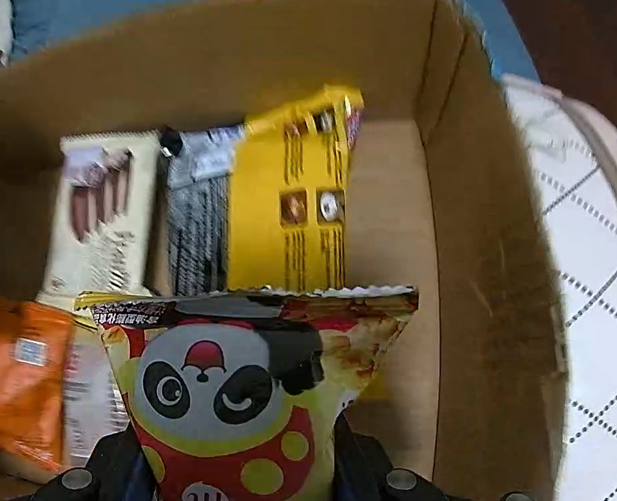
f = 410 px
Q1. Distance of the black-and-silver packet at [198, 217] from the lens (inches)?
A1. 7.7 in, roughly.

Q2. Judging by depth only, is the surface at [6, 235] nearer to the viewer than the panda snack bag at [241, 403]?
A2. No

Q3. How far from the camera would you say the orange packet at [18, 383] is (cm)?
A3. Roughly 17.9 cm from the viewpoint.

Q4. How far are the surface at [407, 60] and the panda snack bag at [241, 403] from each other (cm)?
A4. That's roughly 17.3 cm.

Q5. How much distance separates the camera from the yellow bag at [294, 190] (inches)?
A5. The depth is 7.2 in.

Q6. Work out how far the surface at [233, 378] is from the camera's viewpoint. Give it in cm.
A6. 8.1 cm.

